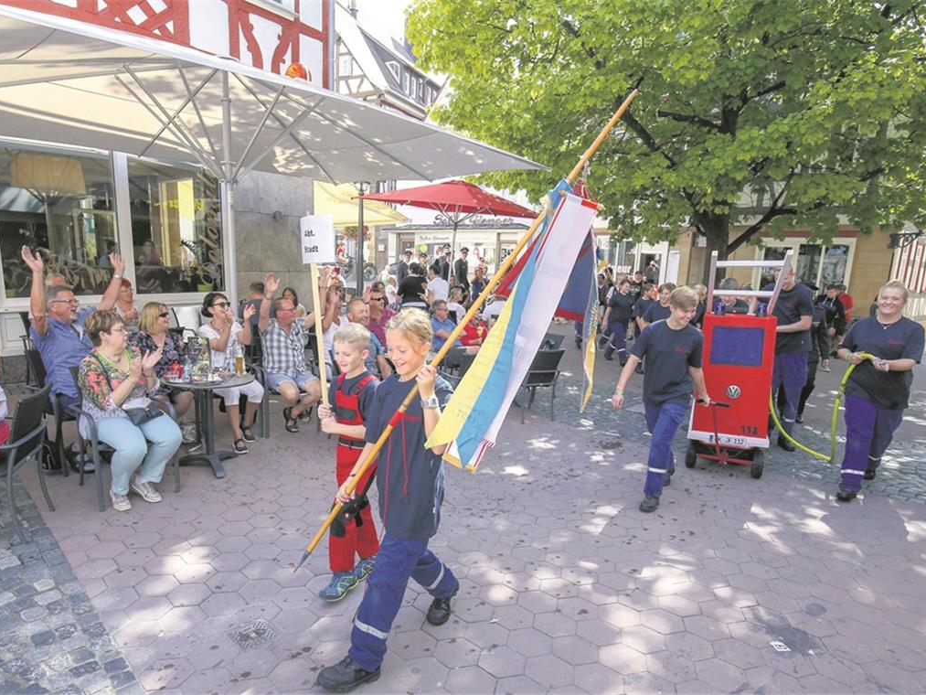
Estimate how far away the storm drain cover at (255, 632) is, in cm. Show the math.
Edges: (233, 642), (272, 626)
True span ≈ 21.7 cm
Span in the image = √((272 - 233)² + (642 - 626)²) = 42 px
Focal length ≈ 560 px
Depth = focal length · true span / span in the image = 560 · 21.7 / 42 = 289.3 cm
